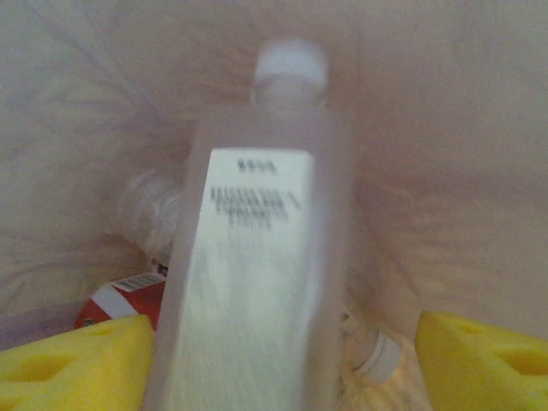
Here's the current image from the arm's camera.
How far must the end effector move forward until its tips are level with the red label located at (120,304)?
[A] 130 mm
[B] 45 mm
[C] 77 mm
C
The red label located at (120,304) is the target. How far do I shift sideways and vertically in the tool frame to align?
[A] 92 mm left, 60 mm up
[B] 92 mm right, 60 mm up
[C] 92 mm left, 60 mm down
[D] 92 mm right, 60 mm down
C
